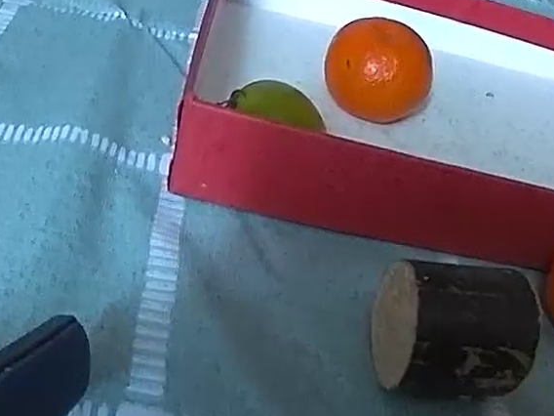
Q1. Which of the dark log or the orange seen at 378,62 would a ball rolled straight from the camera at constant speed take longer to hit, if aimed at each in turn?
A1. the orange

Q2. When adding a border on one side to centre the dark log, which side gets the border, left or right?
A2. right

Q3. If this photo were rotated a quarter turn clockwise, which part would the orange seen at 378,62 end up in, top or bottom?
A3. bottom

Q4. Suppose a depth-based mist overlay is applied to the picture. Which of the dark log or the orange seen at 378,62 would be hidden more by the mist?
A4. the orange

